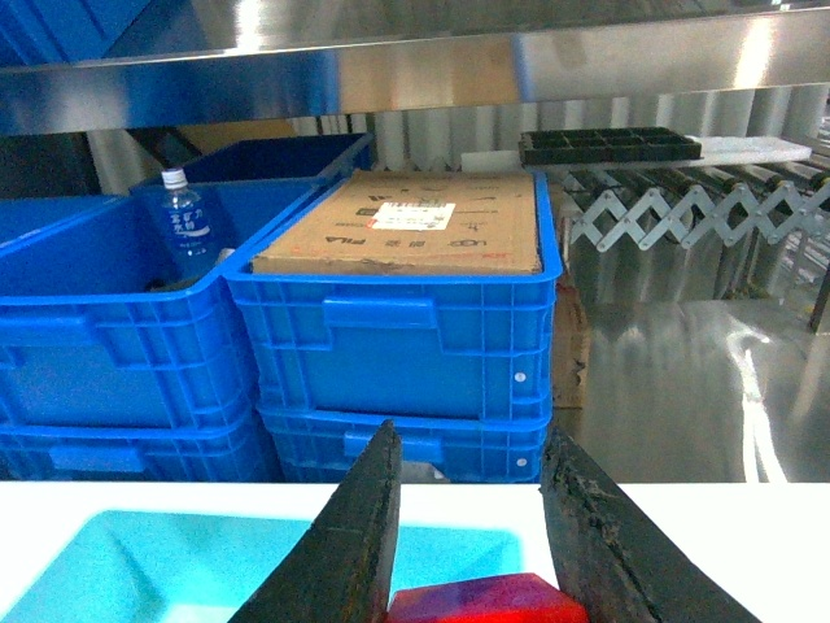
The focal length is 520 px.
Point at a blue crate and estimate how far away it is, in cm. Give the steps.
Position in the image: (448, 347)
Edge pixels: (257, 360), (554, 292)
Size in pixels = √((554 − 257)² + (360 − 292)²) = 305 px
Physical size ≈ 30.4 cm
Distance from the camera = focal length × physical size ÷ size in pixels = 520 × 30.4 ÷ 305 = 51.8 cm
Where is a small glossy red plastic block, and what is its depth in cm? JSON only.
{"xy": [520, 597], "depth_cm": 7.9}
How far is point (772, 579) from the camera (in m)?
0.425
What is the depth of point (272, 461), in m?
0.625
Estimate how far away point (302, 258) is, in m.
0.542
